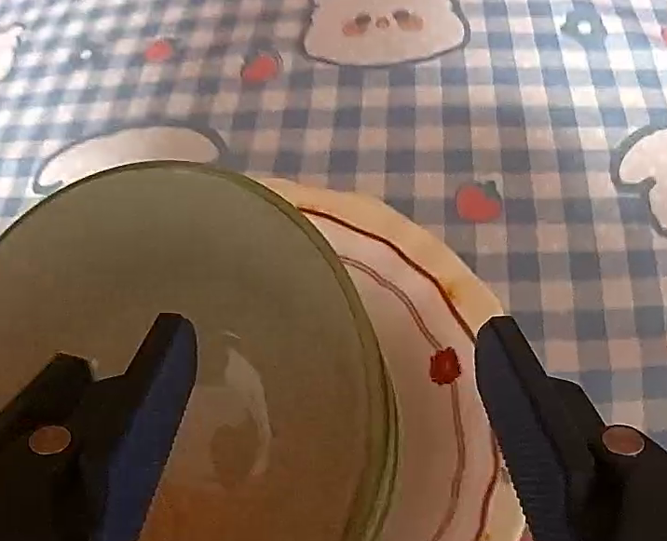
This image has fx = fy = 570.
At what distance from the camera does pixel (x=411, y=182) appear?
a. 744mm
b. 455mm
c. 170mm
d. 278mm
d
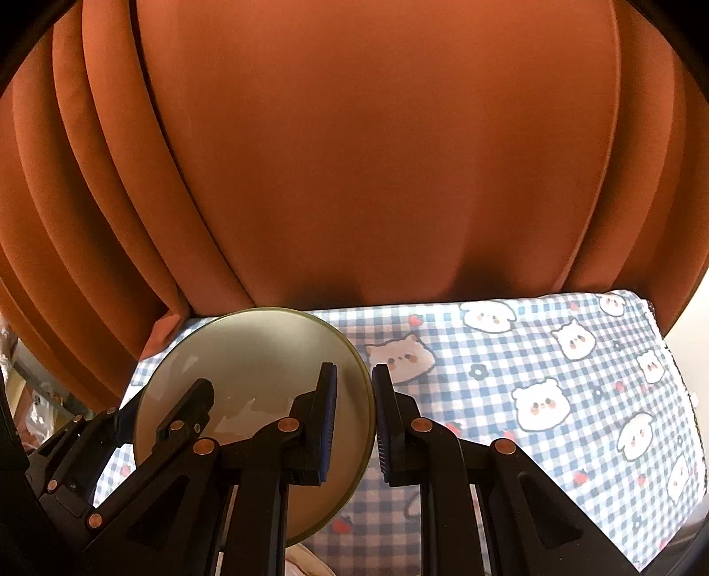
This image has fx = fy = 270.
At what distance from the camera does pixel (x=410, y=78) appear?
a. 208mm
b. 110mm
a
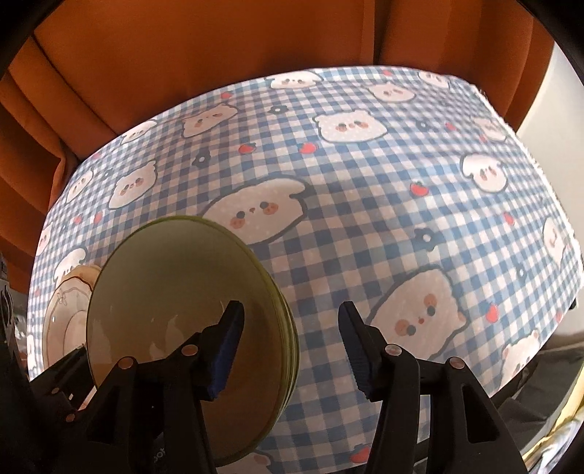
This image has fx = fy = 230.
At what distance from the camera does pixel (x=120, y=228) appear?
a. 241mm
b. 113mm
a
